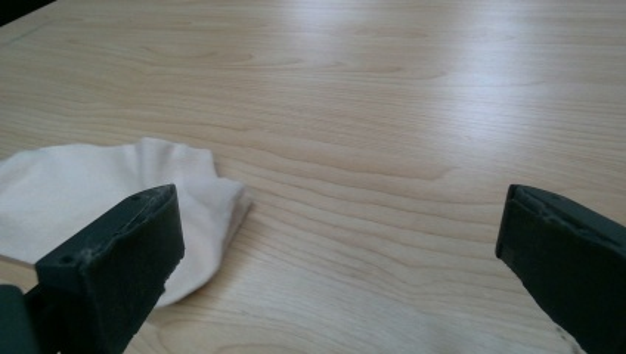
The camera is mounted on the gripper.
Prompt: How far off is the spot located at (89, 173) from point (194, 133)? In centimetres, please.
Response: 7.2

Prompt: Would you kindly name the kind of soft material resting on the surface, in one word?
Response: Fabric

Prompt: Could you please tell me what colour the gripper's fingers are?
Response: Black or very dark

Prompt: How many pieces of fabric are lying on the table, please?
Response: Just one

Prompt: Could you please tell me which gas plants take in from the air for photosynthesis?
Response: Carbon dioxide

